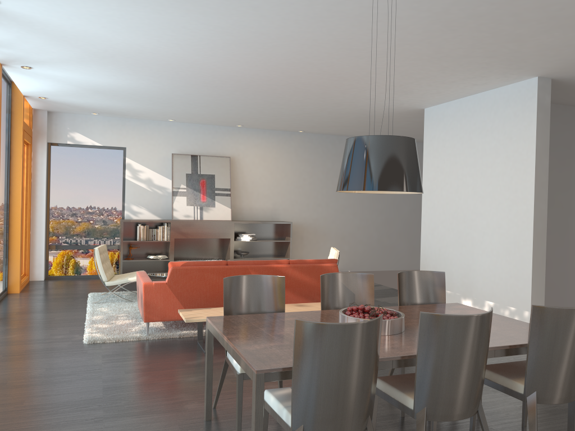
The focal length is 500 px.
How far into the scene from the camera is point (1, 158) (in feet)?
24.1

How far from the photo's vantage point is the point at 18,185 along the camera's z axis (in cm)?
789

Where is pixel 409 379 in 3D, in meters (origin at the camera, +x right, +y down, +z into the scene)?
(0.73, 1.01, 2.97)

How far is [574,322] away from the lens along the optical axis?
2811mm

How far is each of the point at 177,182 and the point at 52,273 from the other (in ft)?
9.51

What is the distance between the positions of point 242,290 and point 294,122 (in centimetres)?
649

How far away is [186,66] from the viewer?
19.7ft

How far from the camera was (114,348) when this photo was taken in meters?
5.06

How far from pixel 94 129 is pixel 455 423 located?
8.42 m

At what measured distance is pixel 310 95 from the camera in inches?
290

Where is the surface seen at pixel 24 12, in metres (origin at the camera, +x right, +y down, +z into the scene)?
(-2.32, -1.75, 4.40)

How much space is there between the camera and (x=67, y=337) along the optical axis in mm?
5434

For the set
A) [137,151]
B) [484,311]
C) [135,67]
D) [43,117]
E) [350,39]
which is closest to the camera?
[484,311]

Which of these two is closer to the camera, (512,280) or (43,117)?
(512,280)

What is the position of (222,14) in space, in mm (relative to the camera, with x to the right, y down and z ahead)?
(-568, -1709, 4320)

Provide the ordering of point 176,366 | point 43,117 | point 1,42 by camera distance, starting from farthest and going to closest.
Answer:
point 43,117
point 1,42
point 176,366

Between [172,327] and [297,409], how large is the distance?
12.4 ft

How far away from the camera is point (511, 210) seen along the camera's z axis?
6390 millimetres

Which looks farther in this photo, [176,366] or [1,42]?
[1,42]

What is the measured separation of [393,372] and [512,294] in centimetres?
264

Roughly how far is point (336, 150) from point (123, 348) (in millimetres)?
7519

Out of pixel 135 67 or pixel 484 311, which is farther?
pixel 135 67

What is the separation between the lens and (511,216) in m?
6.39
